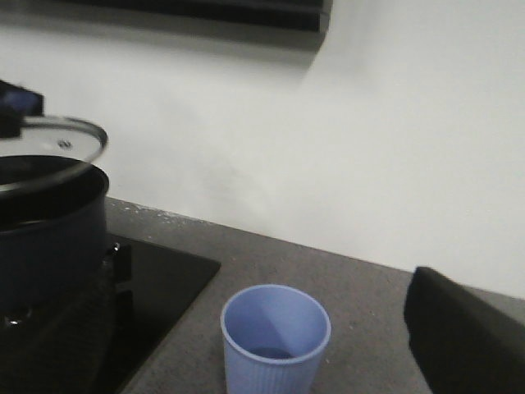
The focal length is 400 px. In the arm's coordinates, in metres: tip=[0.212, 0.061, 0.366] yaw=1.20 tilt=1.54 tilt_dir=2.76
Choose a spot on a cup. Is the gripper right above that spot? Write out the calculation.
Cup: pixel (276, 327)
Where the gripper would land: below the picture
Error right in the picture: about 0.033 m
Error up in the picture: about 0.187 m
Picture right, in the arm's axes = (cos(yaw), sin(yaw)) = (cos(1.20), sin(1.20)) = (0.362, 0.932)
Picture up, in the arm's axes = (-sin(yaw), cos(yaw)) = (-0.932, 0.362)
Move = error right * picture right + error up * picture up = 0.033 * (0.362, 0.932) + 0.187 * (-0.932, 0.362) = (-0.162, 0.098) m
Goal = tip + move = (0.212, 0.061) + (-0.162, 0.098) = (0.050, 0.159) m
Length of the move = sqrt((-0.162)^2 + 0.098^2) = 0.189 m
Lined up (within 0.02 m)? 0.189 >= 0.02, so no
